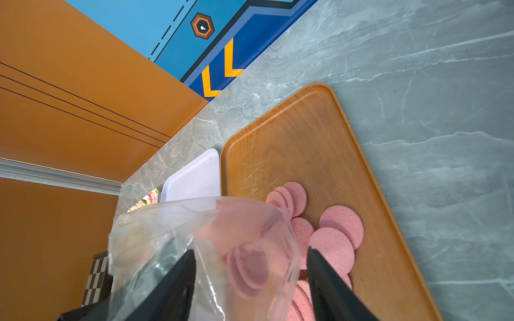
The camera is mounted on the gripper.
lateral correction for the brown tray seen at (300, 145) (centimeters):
6.8 to the right
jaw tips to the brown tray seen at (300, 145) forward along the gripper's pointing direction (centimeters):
17.3
